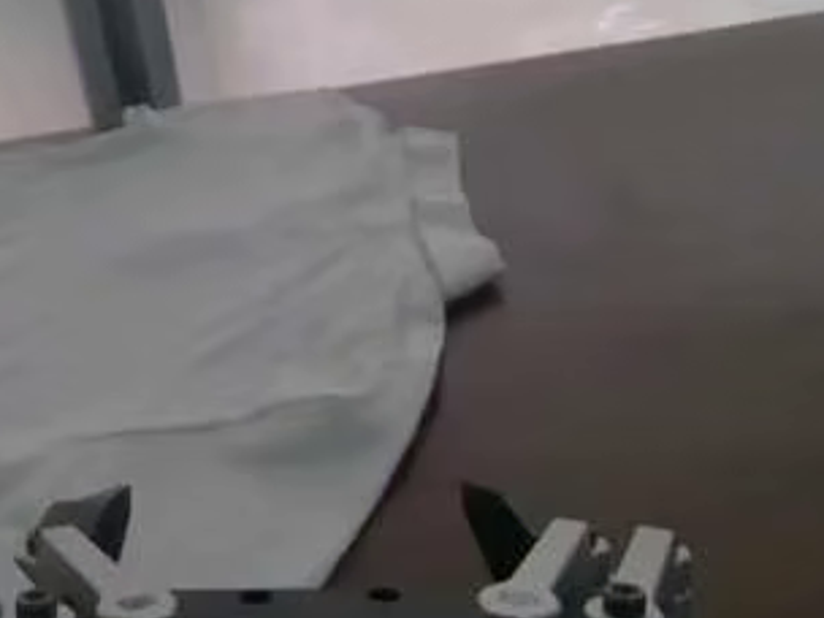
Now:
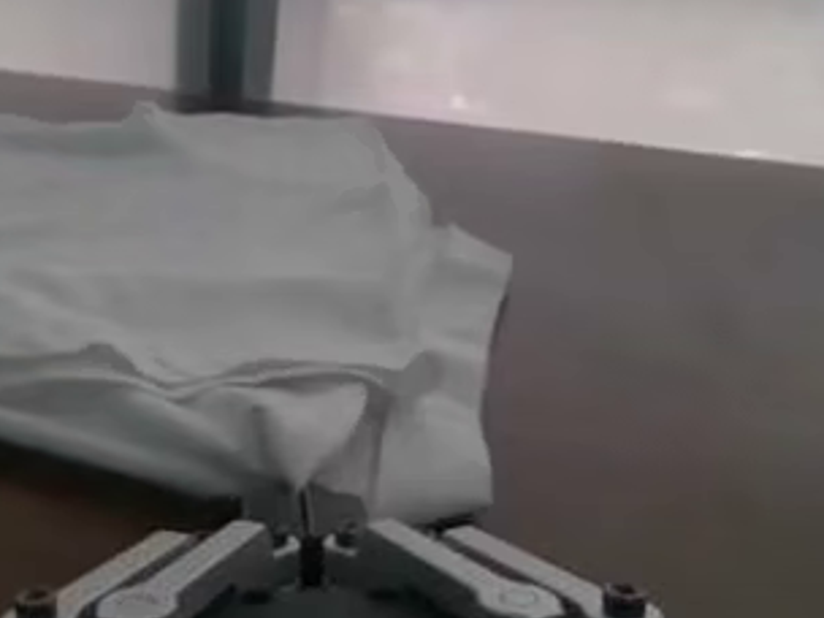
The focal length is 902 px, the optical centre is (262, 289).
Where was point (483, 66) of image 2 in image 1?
[365, 20]
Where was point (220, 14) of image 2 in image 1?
[112, 37]
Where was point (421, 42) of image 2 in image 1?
[303, 13]
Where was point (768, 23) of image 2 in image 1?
out of view
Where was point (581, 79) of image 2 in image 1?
[454, 8]
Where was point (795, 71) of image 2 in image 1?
out of view
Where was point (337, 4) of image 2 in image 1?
out of view
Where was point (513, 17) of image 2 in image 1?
out of view
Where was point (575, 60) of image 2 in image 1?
out of view
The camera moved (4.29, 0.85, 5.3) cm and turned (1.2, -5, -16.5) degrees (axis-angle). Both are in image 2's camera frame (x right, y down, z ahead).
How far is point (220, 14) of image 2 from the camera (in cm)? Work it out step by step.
Match in image 1: (112, 37)
Lens distortion: small
With the camera's turn undone = (112, 37) rotated by (-1.2, 5, 16.5) degrees = (265, 38)
Parallax in x = 265 - 220 = 45 px
Pixels from centre = 265 - 262 = 3 px
Depth = (focal length * move right - pixels from centre * move ahead) / parallax = (902 * 4.29 - 3 * 5.3) / 45 = (3869.58 - 15.9) / 45 = 3853.68 / 45 = 85.6 cm
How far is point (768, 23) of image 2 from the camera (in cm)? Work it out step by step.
Match in image 1: out of view, so can't triangulate
Estimated depth: about 75.6 cm
